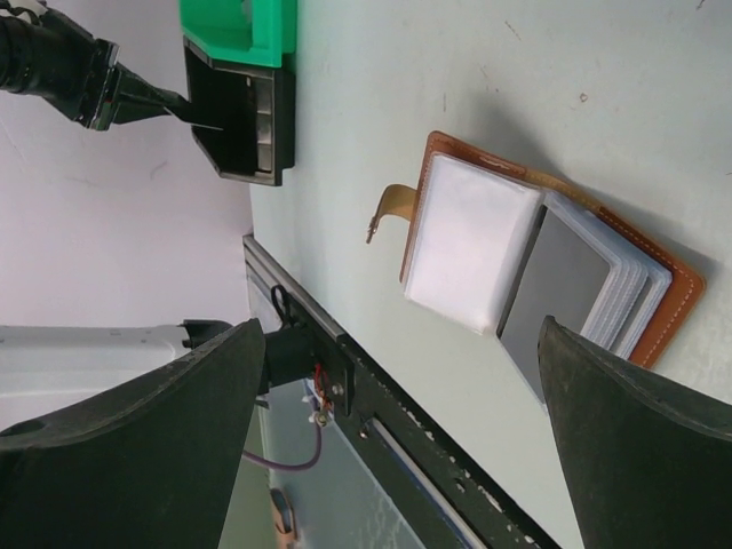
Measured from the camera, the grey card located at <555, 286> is 22.4 cm away.
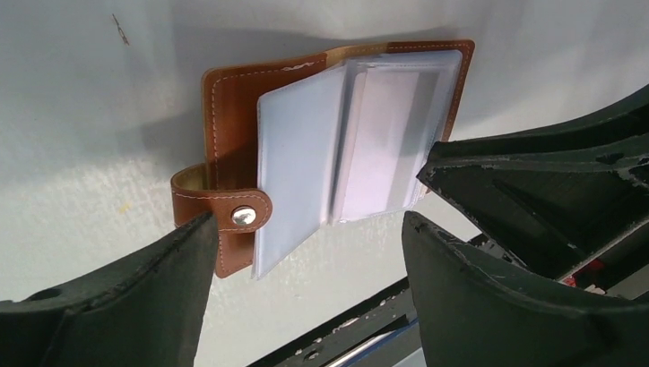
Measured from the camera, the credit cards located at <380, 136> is 20.1 cm away.
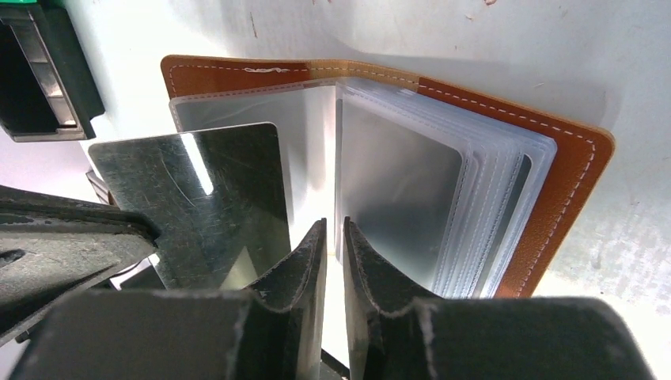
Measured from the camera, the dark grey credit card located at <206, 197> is 12.4 cm away.
